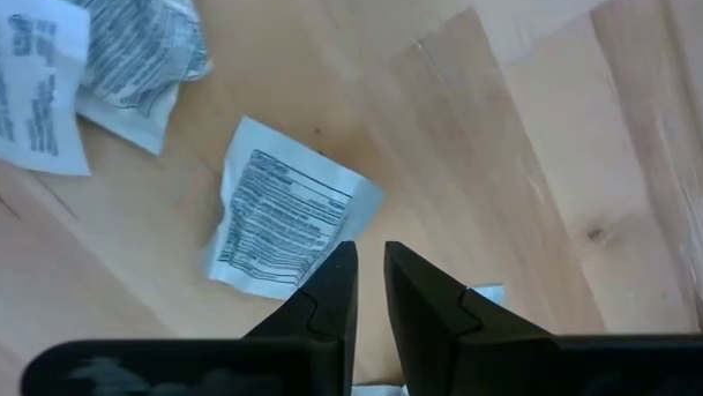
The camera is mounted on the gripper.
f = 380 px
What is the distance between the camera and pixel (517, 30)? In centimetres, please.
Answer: About 11.0 centimeters.
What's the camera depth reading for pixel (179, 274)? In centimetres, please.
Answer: About 11.8 centimeters.
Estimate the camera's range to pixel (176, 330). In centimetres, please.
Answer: About 12.4 centimeters.
